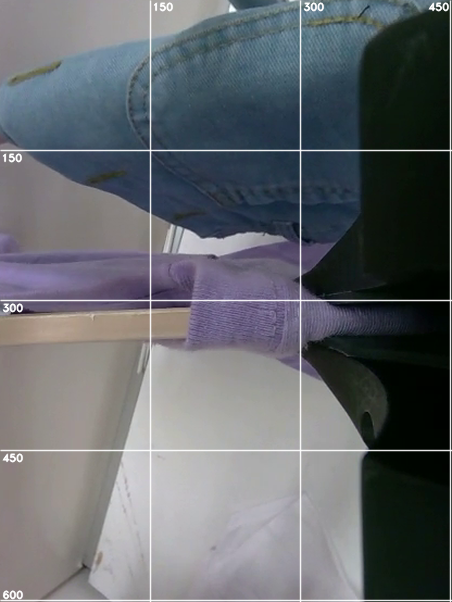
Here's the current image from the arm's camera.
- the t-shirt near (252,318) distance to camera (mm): 105
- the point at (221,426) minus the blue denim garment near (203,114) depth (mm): 435
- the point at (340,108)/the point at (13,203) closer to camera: point at (340,108)
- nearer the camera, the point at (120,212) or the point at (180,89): point at (180,89)
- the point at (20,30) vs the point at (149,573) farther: point at (149,573)
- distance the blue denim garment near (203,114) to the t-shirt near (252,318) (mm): 109
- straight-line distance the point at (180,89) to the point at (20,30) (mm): 280
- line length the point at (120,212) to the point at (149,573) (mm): 563
